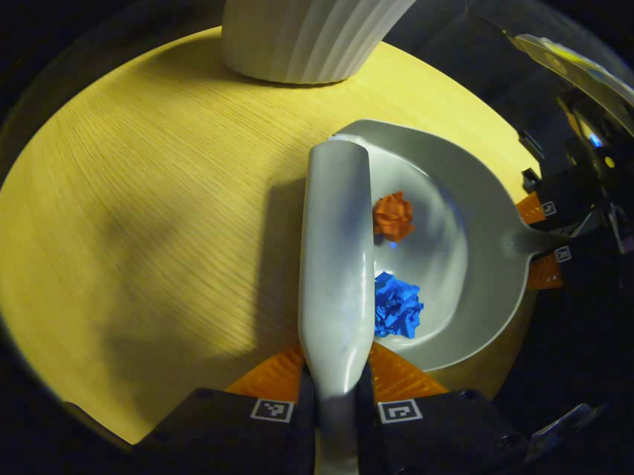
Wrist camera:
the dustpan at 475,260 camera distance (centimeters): 17.8
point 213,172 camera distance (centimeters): 16.6
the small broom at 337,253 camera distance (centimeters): 11.5
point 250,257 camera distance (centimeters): 15.9
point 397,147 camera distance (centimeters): 18.4
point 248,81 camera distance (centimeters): 18.8
